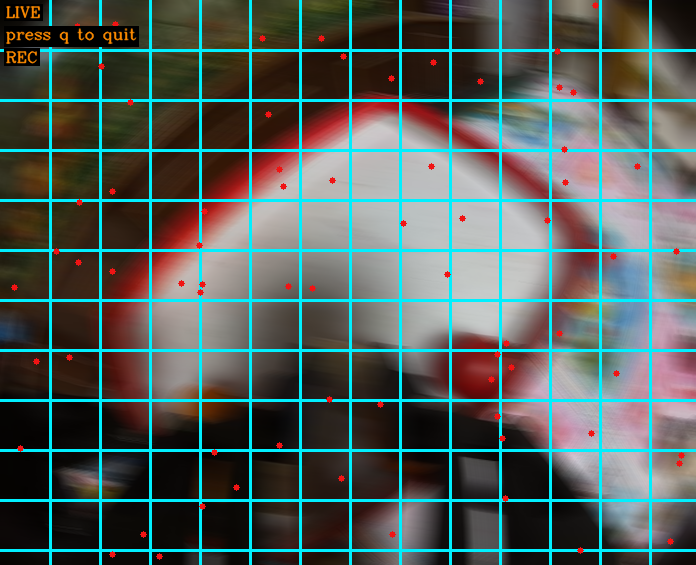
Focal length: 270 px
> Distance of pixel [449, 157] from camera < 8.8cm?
No.
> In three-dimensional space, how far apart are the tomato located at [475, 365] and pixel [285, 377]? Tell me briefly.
About 7.9cm apart.
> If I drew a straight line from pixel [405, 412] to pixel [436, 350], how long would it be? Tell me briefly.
About 6.3cm, straight-line.
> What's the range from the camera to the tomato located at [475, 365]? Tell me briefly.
It's roughly 10.3cm from the lens.
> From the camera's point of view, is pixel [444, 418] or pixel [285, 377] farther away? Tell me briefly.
Pixel [285, 377] is the farther one.
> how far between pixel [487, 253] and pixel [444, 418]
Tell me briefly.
Best guess: 11.4cm.
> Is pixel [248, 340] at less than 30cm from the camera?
Yes.
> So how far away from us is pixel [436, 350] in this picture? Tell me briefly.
I'd estimate 13.1cm.
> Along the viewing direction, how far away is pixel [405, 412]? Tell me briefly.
I'd say 7.6cm.
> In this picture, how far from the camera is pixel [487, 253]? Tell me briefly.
It's roughly 14.7cm from the lens.
